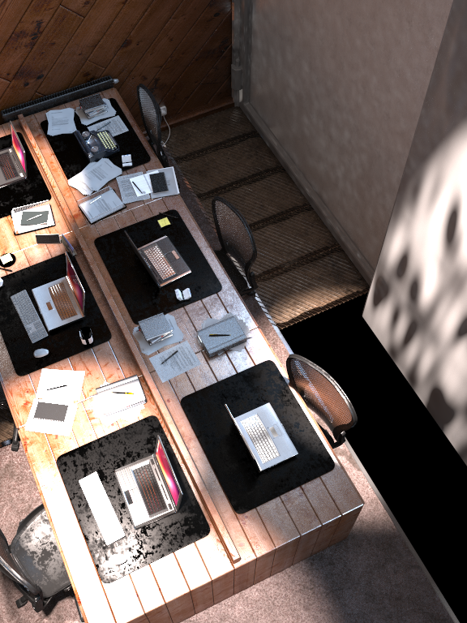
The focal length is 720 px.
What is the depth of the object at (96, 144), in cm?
585.8
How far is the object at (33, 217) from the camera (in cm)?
550.7
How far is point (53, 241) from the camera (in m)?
5.317
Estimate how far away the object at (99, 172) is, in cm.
574.0
